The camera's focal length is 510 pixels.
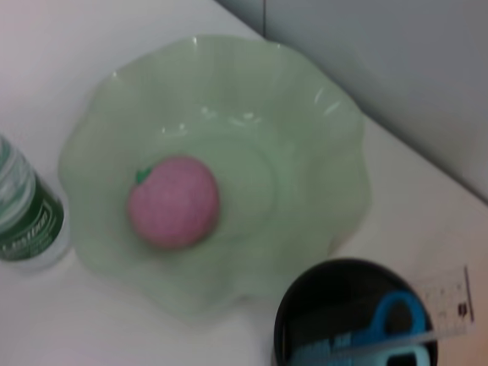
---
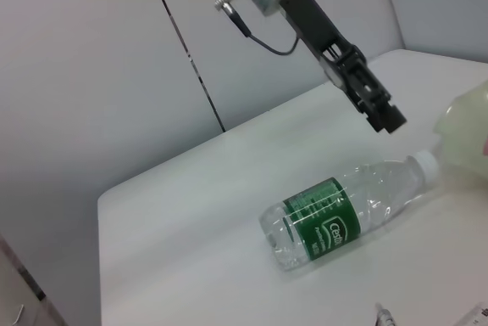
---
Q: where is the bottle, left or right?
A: right
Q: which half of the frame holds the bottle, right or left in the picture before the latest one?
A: left
